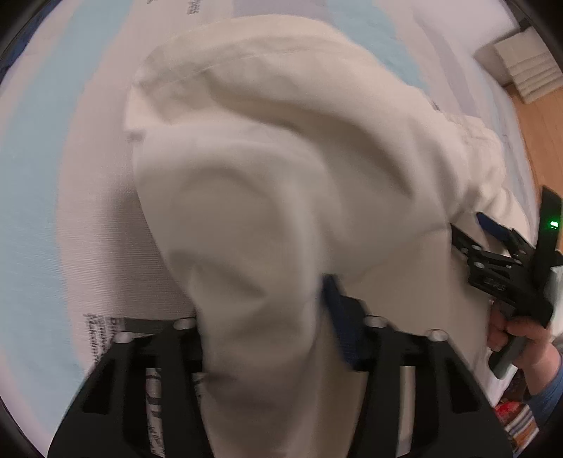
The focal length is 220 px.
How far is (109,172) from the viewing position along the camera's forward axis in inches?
3.76

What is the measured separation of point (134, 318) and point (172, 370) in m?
0.064

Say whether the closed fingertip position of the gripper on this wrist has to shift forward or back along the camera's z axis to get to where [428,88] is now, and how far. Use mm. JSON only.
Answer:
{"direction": "forward", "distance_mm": 87}

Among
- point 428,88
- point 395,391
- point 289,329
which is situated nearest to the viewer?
point 395,391

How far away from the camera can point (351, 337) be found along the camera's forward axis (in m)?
0.082

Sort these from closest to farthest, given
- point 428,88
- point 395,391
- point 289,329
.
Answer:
point 395,391
point 289,329
point 428,88

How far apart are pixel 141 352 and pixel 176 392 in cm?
3.0

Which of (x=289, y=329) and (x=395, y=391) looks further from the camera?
(x=289, y=329)

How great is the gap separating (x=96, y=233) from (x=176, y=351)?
8.3 centimetres

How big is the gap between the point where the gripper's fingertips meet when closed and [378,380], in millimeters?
87

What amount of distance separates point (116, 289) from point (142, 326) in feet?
0.085

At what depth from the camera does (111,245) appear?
3.65 inches

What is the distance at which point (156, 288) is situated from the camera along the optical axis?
3.96 inches

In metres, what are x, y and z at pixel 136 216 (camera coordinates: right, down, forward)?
(-0.079, -0.008, 0.099)

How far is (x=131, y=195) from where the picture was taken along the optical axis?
3.89 inches

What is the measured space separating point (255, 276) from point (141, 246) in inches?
2.51

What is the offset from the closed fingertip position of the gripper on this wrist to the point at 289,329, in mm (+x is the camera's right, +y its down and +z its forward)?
(5, 17, -26)

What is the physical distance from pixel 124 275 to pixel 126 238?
21 mm

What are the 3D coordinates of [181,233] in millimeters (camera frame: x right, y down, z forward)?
(-50, 1, 103)

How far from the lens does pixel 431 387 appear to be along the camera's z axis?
4.6cm

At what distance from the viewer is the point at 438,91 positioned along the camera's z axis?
0.747ft

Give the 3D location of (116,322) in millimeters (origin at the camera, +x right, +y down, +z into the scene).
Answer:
(-96, 53, 91)

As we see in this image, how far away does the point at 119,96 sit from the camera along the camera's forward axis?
0.099 meters

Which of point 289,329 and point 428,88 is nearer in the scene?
point 289,329

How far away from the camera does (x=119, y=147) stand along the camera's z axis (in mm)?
98
